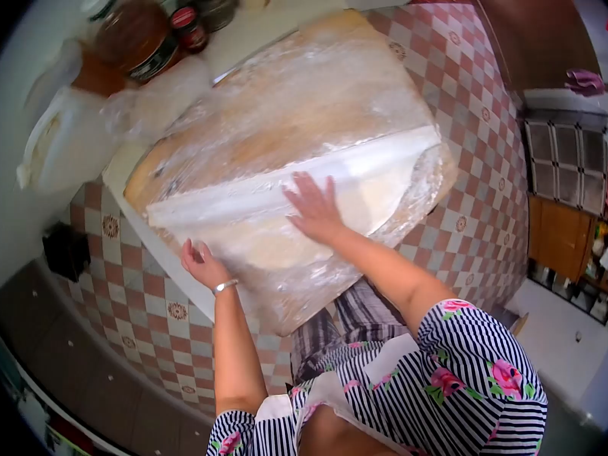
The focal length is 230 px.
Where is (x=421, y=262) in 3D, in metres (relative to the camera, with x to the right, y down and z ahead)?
(0.778, 0.237, 1.401)

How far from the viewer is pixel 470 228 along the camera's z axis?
57.20 inches

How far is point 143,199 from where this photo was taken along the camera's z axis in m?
0.449

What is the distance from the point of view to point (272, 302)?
590 mm

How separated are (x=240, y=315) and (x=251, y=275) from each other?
148 mm

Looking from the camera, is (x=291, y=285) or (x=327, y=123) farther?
(x=291, y=285)

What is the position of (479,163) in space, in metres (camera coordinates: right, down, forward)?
(1.260, -0.454, 1.287)

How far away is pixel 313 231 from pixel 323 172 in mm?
132

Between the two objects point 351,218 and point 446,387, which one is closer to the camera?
point 446,387

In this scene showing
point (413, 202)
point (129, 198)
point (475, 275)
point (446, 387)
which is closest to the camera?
point (446, 387)

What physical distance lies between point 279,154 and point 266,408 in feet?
1.541

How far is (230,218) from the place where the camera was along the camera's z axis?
49.3 cm

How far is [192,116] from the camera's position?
1.335 feet

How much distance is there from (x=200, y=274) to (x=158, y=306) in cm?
99.7

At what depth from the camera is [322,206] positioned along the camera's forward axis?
1.629 ft

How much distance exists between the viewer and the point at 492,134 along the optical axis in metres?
1.283

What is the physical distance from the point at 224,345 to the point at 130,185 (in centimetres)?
42.4

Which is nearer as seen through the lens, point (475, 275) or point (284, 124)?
point (284, 124)

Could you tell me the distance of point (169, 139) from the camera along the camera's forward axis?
1.369 feet

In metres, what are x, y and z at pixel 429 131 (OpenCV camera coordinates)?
(0.338, -0.260, 0.524)

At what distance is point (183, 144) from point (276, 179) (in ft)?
0.722

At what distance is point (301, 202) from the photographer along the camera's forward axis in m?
0.496

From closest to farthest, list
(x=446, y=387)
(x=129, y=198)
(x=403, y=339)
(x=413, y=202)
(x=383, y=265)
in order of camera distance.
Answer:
(x=446, y=387), (x=403, y=339), (x=383, y=265), (x=129, y=198), (x=413, y=202)
